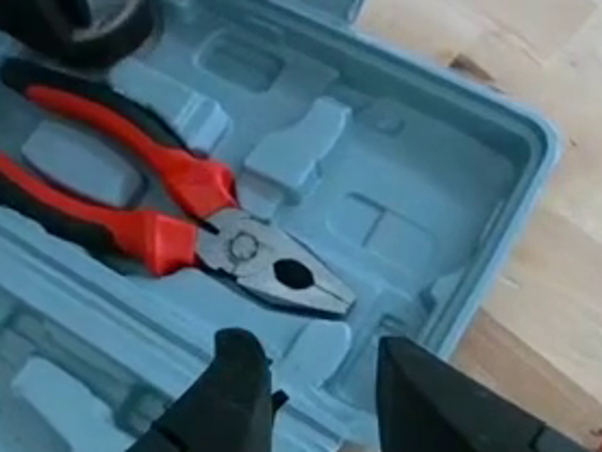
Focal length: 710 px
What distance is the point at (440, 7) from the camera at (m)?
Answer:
0.283 m
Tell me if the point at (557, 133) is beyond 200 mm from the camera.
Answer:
yes
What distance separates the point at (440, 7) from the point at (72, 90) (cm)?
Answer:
14.5 cm
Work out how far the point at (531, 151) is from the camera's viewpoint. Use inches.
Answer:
9.5 in
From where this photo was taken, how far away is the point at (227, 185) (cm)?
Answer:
24.3 cm
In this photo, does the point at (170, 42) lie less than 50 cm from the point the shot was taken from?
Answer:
yes
